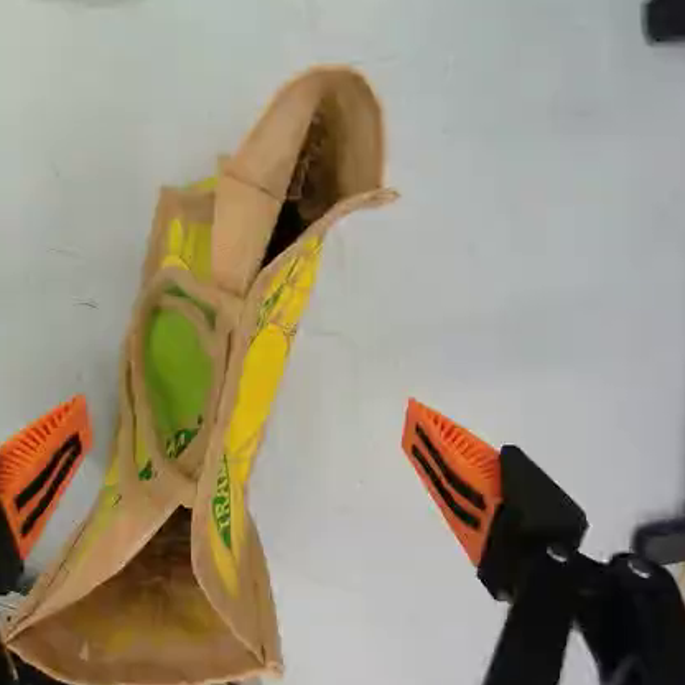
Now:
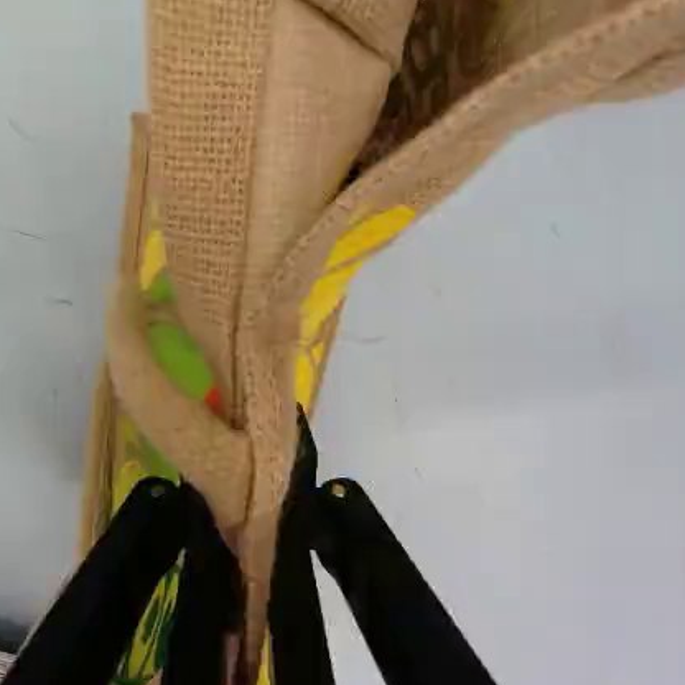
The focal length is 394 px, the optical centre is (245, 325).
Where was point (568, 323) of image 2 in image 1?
[486, 320]
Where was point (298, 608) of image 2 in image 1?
on the gripper
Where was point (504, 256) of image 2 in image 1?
[431, 267]
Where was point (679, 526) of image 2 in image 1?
[598, 492]
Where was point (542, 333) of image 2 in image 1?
[466, 328]
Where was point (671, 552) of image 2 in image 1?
[594, 516]
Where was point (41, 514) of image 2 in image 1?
hidden
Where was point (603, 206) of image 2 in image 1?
[506, 229]
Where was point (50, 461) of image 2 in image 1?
hidden
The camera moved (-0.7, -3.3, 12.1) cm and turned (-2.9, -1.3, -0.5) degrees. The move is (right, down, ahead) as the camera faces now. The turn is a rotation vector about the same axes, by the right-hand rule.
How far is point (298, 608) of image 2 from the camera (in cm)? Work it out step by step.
In image 1: it moves with the camera, so can't triangulate
Depth ≈ 9.1 cm
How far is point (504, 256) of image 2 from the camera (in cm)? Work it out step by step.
In image 1: (431, 267)
Lens distortion: small
With the camera's turn undone = (431, 267) rotated by (2.9, 1.3, 0.5) degrees = (444, 247)
Parallax in x = 444 - 504 = -60 px
Pixels from centre = 444 - 245 = 199 px
Depth = (focal length · move right - pixels from centre · move ahead) / parallax = (394 · (-0.7) - 199 · 12.1) / (-60) = (-275.8 - 2407.9) / (-60) = -2683.7 / (-60) = 44.7 cm
